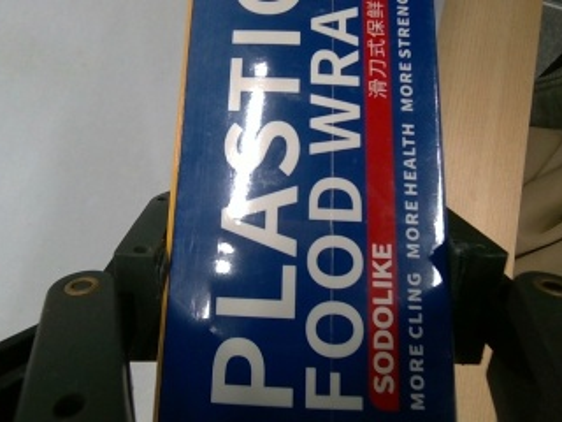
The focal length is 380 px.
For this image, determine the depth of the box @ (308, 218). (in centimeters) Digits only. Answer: 8
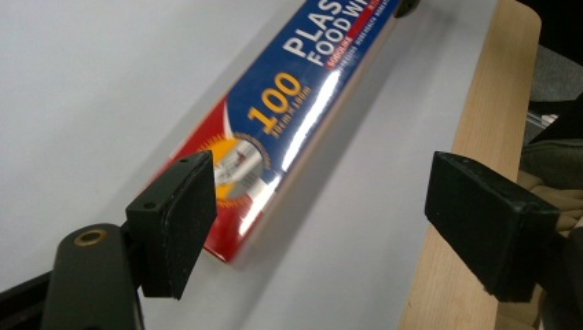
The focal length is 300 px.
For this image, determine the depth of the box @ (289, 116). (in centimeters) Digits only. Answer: 17
